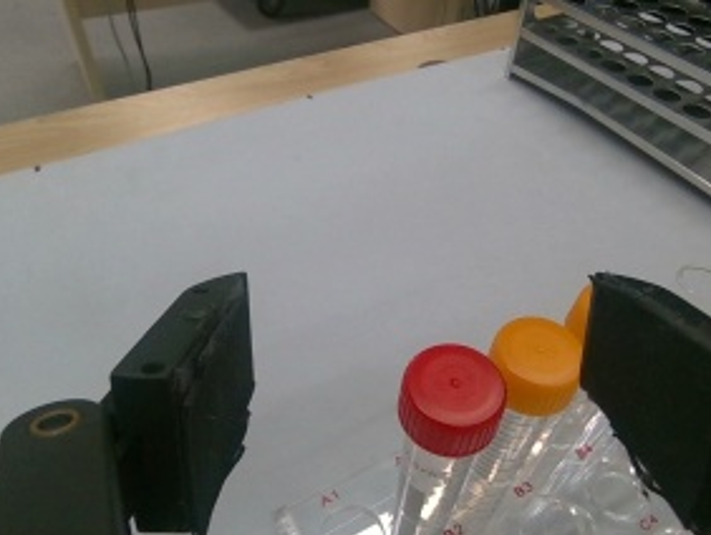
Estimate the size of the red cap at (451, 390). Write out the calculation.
Real span ≈ 2.2 cm
Edges: (451, 344), (451, 455)
Span in pixels = 455 − 344 = 111 px
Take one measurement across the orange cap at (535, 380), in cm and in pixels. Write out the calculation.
Real span ≈ 2.2 cm
Edges: (535, 319), (535, 415)
Span in pixels = 415 − 319 = 96 px
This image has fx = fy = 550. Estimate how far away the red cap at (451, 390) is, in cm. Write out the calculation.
Depth = focal length × real span ÷ span in pixels = 550 × 2.2 ÷ 111 = 10.9 cm
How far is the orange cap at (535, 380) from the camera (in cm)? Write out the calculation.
Depth = focal length × real span ÷ span in pixels = 550 × 2.2 ÷ 96 = 12.6 cm
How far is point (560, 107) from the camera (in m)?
0.44
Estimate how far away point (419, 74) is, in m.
0.46
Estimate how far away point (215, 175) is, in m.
0.36
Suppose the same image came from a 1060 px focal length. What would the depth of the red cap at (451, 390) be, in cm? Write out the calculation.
Depth = focal length × real span ÷ span in pixels = 1060 × 2.2 ÷ 111 = 21.0 cm
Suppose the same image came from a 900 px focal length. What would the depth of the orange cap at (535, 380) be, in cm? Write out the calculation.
Depth = focal length × real span ÷ span in pixels = 900 × 2.2 ÷ 96 = 20.6 cm
